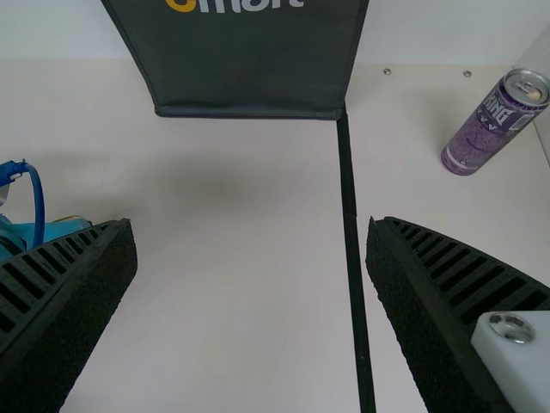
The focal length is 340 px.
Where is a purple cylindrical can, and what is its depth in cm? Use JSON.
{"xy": [520, 95], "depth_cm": 36.8}
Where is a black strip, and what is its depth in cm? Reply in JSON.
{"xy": [345, 146], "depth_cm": 52.0}
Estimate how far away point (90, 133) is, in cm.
52.6
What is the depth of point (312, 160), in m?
0.51
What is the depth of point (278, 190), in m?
0.49
